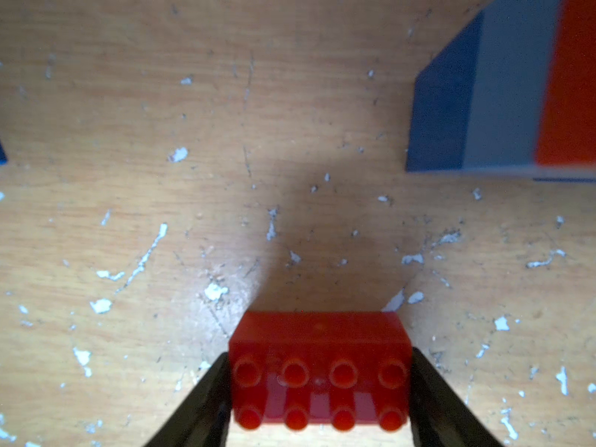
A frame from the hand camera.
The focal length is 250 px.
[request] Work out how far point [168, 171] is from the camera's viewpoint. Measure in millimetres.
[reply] 98
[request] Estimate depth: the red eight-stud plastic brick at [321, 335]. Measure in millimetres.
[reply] 83
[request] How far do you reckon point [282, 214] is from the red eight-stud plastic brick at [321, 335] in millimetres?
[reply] 43
